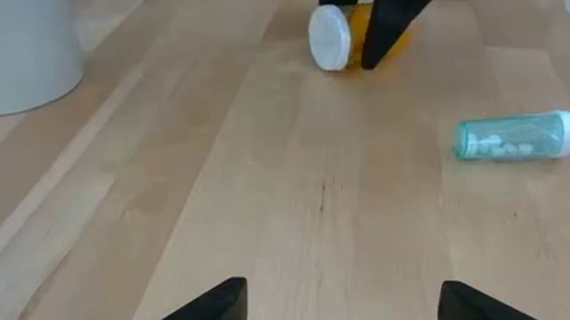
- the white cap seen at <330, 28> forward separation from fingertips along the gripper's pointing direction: 25.8 centimeters
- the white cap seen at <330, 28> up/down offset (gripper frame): up: 7.5 centimeters
